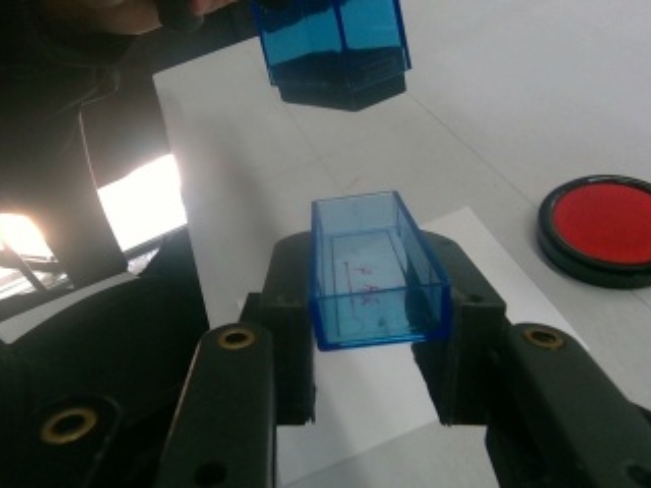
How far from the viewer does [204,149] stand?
1.207 ft

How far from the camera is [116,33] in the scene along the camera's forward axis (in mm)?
256

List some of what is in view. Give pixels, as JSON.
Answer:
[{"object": "clear blue stamp cap", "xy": [375, 271]}]

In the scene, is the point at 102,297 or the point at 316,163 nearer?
the point at 102,297

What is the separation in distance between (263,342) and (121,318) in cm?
22.9

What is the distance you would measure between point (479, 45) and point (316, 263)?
1.193 ft

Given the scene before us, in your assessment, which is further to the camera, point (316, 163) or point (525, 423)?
point (316, 163)

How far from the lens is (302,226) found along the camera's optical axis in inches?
11.30

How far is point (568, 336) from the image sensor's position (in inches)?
2.82

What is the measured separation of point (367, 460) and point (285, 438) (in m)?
0.038

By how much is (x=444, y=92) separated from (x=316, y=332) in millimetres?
315

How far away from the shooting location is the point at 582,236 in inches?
8.74

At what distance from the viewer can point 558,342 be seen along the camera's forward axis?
0.070 meters

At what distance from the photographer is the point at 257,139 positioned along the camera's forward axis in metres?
0.362

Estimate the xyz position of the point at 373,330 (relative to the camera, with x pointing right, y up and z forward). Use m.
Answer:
(0.008, -0.015, 0.078)

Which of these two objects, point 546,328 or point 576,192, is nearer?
point 546,328

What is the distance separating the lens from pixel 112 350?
0.817ft

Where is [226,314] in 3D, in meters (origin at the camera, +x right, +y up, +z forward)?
(-0.057, -0.040, 0.254)
